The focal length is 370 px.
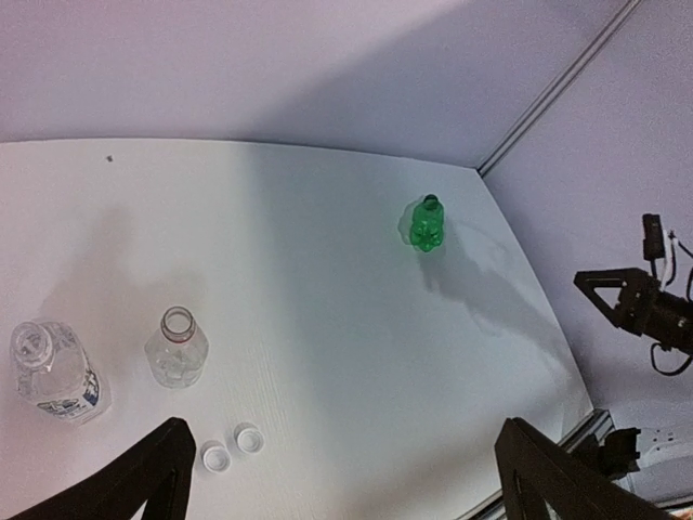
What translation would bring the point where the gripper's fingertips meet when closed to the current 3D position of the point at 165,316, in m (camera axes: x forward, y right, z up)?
(0.180, -0.145, 0.003)

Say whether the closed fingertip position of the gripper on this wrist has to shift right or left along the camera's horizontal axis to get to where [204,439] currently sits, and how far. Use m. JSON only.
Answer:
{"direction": "left", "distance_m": 0.158}

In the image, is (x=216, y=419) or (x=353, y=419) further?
(x=353, y=419)

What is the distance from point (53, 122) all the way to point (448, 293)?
0.75 metres

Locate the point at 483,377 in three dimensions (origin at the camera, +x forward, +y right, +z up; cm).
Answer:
(57.9, 24.0, -21.0)

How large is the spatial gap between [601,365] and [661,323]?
51.5cm

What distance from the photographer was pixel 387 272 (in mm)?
612

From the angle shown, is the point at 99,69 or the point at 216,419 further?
the point at 99,69

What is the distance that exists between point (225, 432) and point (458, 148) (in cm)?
82.0

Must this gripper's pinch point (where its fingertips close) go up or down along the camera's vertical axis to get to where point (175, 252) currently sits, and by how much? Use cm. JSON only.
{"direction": "up", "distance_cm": 5.6}

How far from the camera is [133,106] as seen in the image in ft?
1.63

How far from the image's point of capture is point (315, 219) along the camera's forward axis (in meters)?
0.61

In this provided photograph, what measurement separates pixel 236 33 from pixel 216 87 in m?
0.10

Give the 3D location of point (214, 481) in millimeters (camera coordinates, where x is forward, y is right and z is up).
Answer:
(339, -143, -251)

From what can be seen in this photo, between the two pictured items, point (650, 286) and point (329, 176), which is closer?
point (650, 286)

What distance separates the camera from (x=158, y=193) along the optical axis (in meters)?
0.50

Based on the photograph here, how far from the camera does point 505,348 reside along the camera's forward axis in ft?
2.10

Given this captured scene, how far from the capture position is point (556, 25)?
586 millimetres

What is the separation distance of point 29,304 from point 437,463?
0.59 m

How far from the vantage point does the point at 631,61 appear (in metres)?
0.58

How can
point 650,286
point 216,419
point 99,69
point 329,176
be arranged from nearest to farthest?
1. point 650,286
2. point 216,419
3. point 99,69
4. point 329,176

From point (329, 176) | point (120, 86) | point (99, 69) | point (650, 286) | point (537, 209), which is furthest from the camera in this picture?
point (537, 209)

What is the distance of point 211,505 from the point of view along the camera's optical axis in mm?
322

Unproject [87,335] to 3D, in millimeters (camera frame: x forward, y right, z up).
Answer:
(359, -306, -95)

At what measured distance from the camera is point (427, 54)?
59.9 centimetres

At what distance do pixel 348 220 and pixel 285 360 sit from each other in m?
0.28

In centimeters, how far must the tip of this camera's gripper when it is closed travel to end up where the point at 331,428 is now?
37.8
